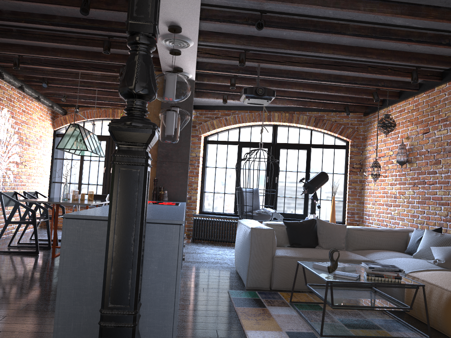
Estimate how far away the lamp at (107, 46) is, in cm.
453.4
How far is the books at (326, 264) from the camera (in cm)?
336.6
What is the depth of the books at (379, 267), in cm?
306.8
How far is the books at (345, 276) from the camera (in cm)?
301.8
